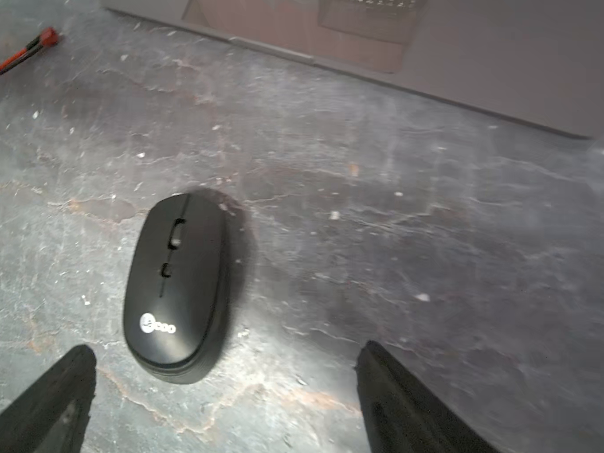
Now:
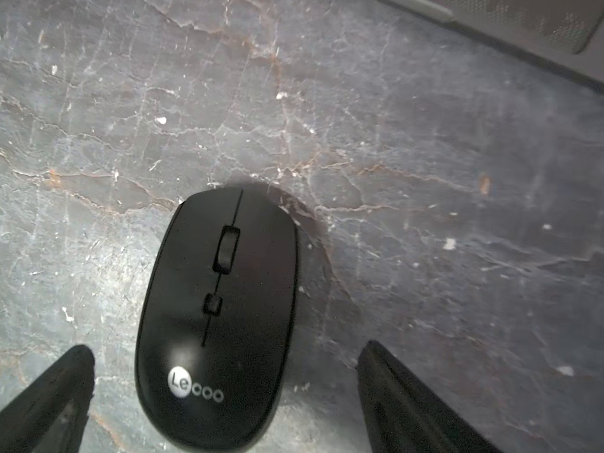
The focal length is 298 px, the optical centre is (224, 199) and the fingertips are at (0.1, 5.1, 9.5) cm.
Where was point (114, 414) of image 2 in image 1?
[119, 369]
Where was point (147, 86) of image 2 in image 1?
[130, 133]
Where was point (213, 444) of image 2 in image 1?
[171, 363]
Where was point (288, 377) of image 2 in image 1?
[233, 325]
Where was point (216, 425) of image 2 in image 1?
[172, 348]
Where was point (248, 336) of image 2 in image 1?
[190, 286]
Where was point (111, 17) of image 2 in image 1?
[106, 90]
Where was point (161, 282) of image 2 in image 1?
[136, 263]
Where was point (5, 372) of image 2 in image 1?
[45, 348]
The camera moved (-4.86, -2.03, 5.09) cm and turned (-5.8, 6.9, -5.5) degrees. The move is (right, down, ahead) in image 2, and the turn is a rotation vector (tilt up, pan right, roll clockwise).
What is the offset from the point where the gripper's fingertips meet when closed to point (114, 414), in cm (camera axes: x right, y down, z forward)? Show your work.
Same point in image 1: (119, 369)
Lens distortion: small
Corrected for the turn = (119, 369) rotated by (5.8, -6.9, 5.5) degrees = (68, 327)
Parallax in y = 327 − 414 = -87 px
Pixels from centre = 327 − 199 = 128 px
Depth = (focal length × move down − pixels from centre × move ahead) ÷ parallax = (298 × (-2.03) − 128 × 5.09) ÷ (-87) = (-604.94 − 651.52) ÷ (-87) = -1256.46 ÷ (-87) = 14.4 cm
Right of the camera ≈ -5.4 cm
Down from the camera ≈ 9.7 cm
Offset = (right, down, depth) − fingertips = (-5.4, 9.7, 14.4) − (0.1, 5.1, 9.5) = (-5.5, 4.6, 4.9) cm
Between the fingers? no
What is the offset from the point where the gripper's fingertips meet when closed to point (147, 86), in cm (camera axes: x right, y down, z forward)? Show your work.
Same point in image 1: (130, 133)
Lens distortion: small
Corrected for the turn = (130, 133) rotated by (5.8, -6.9, 5.5) degrees = (94, 85)
Parallax in x = 94 − 147 = -53 px
Pixels from centre = 94 − 224 = -130 px
Depth = (focal length × move right − pixels from centre × move ahead) ÷ parallax = (298 × (-4.86) − (-130) × 5.09) ÷ (-53) = (-1448.28 − (-661.7)) ÷ (-53) = -786.58 ÷ (-53) = 14.8 cm
Right of the camera ≈ -3.9 cm
Down from the camera ≈ -5.3 cm
Offset = (right, down, depth) − fingertips = (-3.9, -5.3, 14.8) − (0.1, 5.1, 9.5) = (-4.0, -10.4, 5.3) cm
Between the fingers? no
